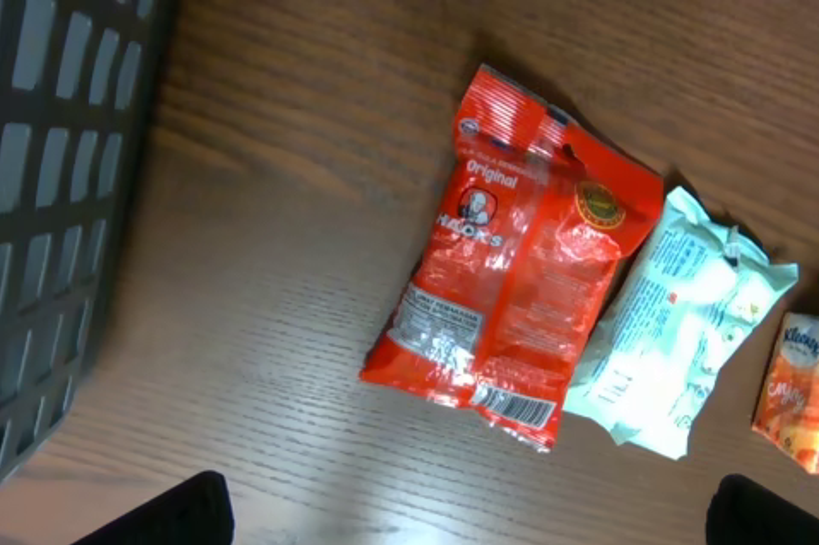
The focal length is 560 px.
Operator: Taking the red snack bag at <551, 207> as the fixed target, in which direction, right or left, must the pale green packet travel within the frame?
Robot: Left
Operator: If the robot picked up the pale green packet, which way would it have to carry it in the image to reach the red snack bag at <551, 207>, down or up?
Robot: Up
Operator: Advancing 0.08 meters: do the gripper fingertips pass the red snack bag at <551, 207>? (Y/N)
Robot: N
